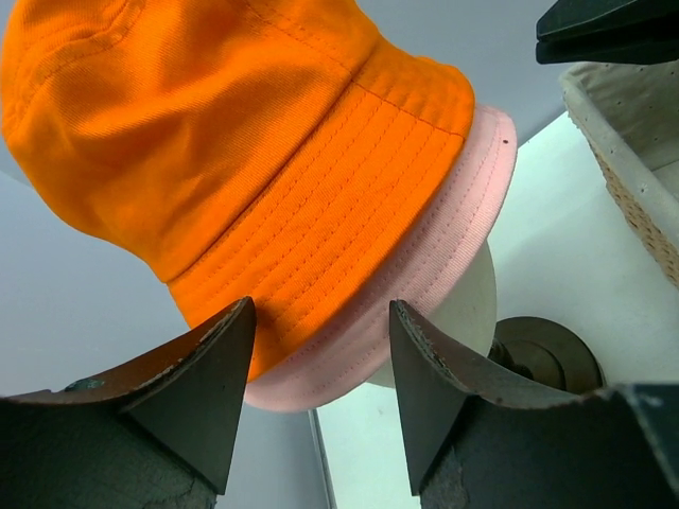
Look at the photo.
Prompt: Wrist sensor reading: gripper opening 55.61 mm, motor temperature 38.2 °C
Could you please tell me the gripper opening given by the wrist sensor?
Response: 55.61 mm

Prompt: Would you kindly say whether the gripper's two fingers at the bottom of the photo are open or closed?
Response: Open

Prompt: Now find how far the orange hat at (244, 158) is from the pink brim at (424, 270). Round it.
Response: 7 centimetres.

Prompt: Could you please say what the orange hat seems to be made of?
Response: Woven fabric

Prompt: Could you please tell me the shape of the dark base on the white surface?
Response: Round, like a disc

